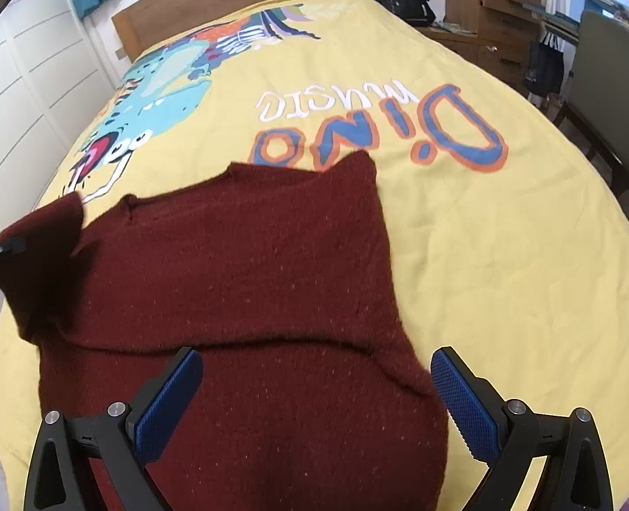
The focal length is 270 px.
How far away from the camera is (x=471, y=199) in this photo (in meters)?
0.256

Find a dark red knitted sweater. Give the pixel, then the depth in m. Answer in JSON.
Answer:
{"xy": [254, 284], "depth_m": 0.229}

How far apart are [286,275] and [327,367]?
0.083 m

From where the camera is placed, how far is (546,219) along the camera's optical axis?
227mm

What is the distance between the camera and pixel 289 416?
0.578ft

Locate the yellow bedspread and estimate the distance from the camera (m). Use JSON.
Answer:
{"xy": [492, 241], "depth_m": 0.227}

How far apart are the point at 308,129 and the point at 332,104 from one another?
8.5 centimetres

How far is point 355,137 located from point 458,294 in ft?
0.772

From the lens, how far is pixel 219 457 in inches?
6.42

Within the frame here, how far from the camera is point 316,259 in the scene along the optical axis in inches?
9.04

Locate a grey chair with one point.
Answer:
[612,85]

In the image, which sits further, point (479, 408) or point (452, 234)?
point (452, 234)

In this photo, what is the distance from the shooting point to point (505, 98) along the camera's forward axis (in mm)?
378

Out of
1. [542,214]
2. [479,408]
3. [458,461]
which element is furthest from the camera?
[542,214]

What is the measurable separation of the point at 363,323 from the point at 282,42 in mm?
929

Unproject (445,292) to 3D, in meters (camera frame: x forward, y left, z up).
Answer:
(0.212, -0.112, -0.031)

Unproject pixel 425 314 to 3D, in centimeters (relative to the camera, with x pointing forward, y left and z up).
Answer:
(20.6, -9.1, -4.8)

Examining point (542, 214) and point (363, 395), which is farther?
point (542, 214)

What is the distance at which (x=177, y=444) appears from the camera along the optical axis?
17.0cm

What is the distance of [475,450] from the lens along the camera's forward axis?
0.058 meters
